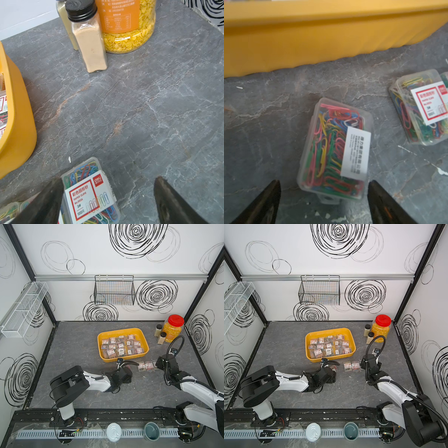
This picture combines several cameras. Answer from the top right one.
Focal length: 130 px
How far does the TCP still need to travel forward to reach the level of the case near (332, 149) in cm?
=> 1.2 cm
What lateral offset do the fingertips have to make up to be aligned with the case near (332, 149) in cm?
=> 0.6 cm right
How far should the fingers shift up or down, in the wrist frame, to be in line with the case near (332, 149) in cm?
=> 2.1 cm up
